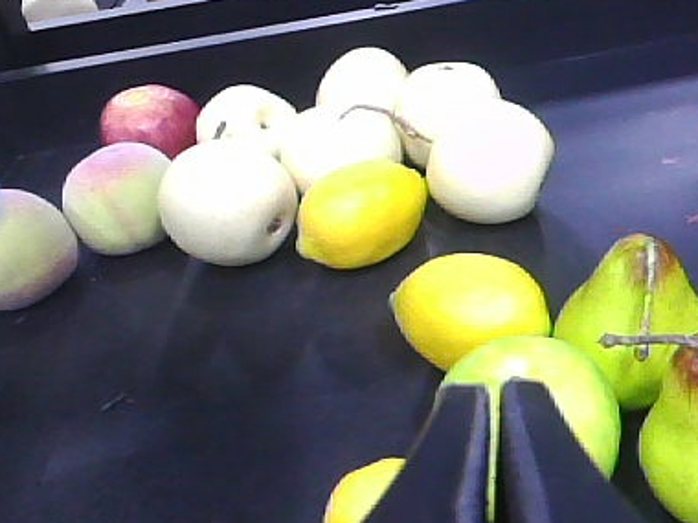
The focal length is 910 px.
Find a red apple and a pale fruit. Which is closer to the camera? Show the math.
Red apple: pixel (153, 114), depth ≈ 69.3 cm
Pale fruit: pixel (26, 259), depth ≈ 58.3 cm
Comparison: 58.3 < 69.3
Closer: pale fruit
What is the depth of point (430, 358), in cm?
47.3
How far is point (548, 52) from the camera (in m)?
0.82
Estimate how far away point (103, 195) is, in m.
0.61
